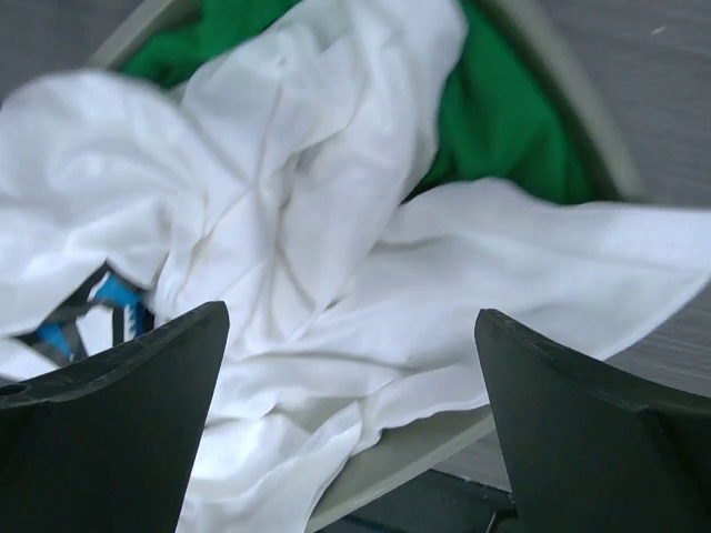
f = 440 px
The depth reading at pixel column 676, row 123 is 23.1 centimeters.
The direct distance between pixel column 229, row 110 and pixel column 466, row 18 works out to 11.2 centimeters.
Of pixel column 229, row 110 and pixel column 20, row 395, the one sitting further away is pixel column 229, row 110.
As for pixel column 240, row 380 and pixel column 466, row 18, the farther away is pixel column 240, row 380.
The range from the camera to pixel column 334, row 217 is 21.6 centimeters.
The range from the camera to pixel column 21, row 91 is 19.4 centimeters.
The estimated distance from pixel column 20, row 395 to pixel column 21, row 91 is 18.7 centimeters.
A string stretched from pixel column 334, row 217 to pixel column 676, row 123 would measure 19.0 centimeters.
